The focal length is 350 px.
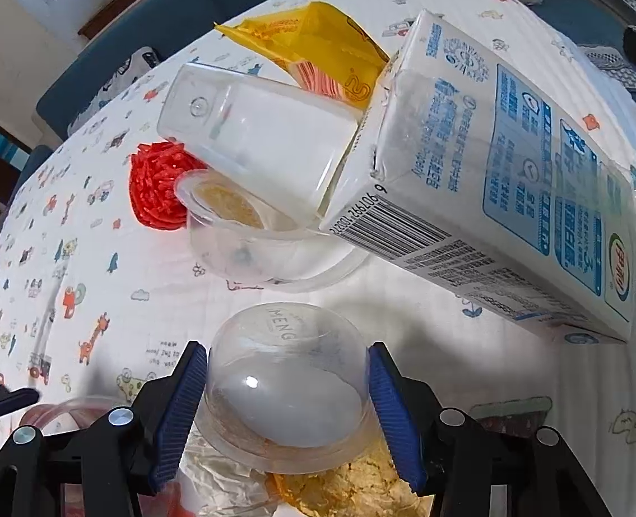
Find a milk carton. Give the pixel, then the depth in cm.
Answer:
[500,185], 6.9 cm

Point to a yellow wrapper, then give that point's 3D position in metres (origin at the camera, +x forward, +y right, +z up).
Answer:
(315,40), at (0.104, 0.001, 0.076)

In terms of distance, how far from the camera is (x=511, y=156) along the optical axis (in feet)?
0.236

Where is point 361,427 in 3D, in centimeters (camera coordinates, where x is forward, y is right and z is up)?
(10.7, 1.6, -5.7)

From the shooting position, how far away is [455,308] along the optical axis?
0.138 metres

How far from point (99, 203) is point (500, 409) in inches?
15.31

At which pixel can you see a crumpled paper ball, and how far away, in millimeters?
(226, 494), 97 millimeters

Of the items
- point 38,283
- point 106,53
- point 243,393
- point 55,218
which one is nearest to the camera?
point 243,393

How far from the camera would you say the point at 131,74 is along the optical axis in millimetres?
1020

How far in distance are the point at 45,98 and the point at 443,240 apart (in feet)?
5.979

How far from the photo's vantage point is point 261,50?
137 millimetres

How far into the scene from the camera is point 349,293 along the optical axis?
162 millimetres

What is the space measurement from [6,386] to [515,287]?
51.9 centimetres

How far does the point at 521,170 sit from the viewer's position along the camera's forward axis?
0.072 meters

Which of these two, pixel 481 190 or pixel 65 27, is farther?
pixel 65 27

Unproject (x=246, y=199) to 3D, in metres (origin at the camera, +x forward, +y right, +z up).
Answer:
(0.151, -0.032, 0.027)

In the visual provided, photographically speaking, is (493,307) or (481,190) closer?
(481,190)

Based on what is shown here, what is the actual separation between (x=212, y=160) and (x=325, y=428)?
134mm

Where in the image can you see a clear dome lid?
[288, 387]

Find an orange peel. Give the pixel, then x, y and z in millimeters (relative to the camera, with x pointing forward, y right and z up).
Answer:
[354,500], at (110, 17, -93)

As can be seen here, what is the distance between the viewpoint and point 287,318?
4.74 inches

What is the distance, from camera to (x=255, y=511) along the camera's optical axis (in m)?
0.099
